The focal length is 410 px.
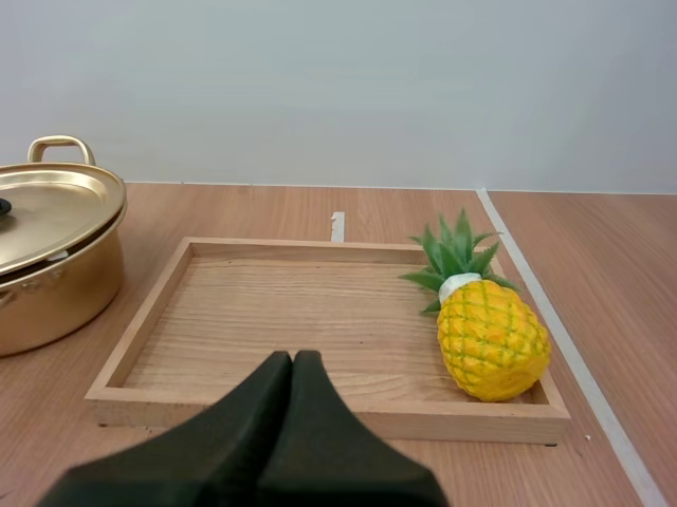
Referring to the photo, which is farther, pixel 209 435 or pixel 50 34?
pixel 50 34

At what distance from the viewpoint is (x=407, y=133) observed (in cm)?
43.8

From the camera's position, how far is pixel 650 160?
451mm

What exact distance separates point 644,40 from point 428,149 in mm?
215

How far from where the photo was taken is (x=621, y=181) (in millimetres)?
467

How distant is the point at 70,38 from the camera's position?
15.18 inches

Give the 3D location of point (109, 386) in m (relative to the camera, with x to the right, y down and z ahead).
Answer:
(-0.130, 0.072, 0.228)

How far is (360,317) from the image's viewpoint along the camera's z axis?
0.294 m

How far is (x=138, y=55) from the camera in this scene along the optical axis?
0.394 m

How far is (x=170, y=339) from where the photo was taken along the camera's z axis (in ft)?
0.901

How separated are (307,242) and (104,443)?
0.641 feet

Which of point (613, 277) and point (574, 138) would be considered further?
point (574, 138)

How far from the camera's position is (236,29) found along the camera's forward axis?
1.236 ft

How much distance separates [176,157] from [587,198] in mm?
473

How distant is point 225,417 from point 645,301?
36.5 centimetres

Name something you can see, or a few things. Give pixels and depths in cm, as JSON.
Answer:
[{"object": "tray", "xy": [135, 340], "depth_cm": 25.7}, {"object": "pineapple", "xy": [491, 339], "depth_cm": 20.9}]

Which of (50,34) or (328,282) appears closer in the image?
(328,282)

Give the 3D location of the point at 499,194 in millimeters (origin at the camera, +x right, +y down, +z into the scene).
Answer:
(182, -73, 470)
